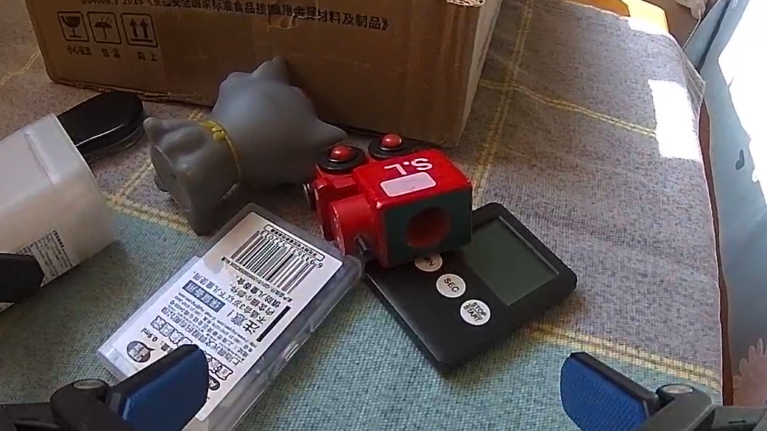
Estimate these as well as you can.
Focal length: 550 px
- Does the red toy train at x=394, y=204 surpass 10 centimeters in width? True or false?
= False.
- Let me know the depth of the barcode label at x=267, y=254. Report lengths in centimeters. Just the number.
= 20.1
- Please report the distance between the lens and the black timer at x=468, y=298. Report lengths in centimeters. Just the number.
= 19.5
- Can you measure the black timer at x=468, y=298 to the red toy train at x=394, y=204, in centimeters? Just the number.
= 4.4
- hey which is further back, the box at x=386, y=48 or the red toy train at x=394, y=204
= box
